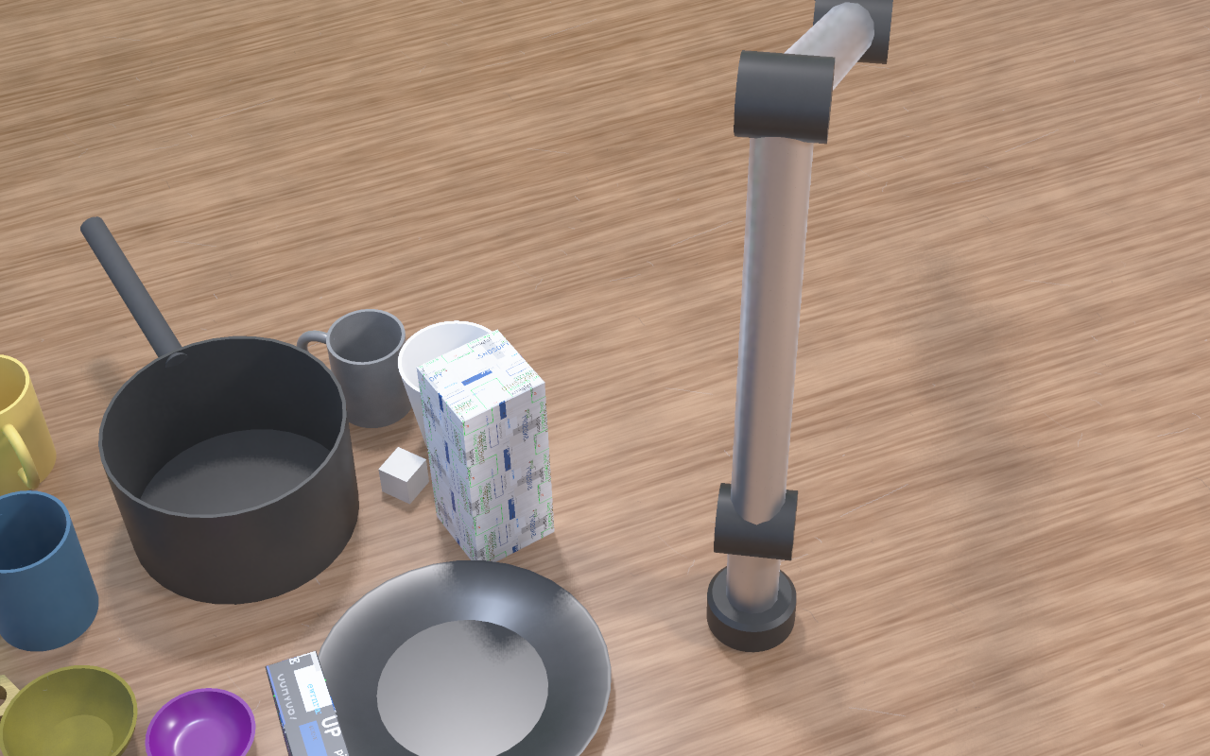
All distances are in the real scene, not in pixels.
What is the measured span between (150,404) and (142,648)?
0.21 meters

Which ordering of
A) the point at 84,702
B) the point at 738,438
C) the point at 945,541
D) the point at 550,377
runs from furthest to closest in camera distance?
the point at 550,377 → the point at 945,541 → the point at 84,702 → the point at 738,438

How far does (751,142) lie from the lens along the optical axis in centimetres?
119.4

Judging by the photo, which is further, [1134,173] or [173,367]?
[1134,173]

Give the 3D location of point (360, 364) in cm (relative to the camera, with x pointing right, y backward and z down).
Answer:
(-21.0, -159.9, -1.2)

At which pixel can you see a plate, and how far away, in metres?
[467, 665], 1.472 metres

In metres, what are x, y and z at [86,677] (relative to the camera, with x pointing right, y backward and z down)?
(-0.403, -1.444, 0.232)

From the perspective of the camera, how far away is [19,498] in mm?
1480

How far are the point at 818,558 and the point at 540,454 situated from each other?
0.25 m

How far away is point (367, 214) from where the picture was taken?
1859 mm

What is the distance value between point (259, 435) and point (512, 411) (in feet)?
1.04

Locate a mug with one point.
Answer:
[22, 431]

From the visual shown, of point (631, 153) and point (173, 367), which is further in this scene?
point (631, 153)

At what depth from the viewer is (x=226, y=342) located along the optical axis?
1578mm

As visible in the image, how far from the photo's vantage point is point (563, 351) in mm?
1719

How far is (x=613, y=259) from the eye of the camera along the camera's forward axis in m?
1.80

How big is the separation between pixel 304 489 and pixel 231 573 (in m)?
0.10

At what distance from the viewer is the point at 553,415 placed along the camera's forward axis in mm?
1663

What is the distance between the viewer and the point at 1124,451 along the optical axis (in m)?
1.62
